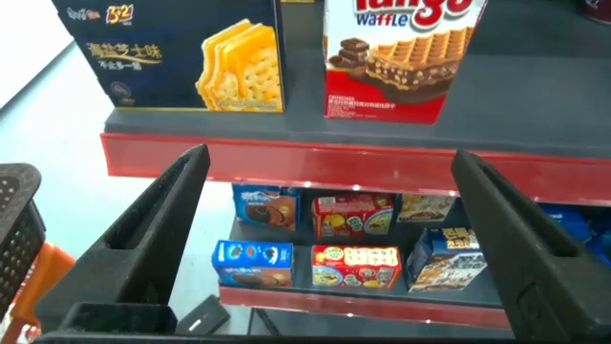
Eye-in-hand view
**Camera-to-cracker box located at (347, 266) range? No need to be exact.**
526 mm

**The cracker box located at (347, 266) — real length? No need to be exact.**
148 mm

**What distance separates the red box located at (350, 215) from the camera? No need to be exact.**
608 mm

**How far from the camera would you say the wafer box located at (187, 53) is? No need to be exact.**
241 mm

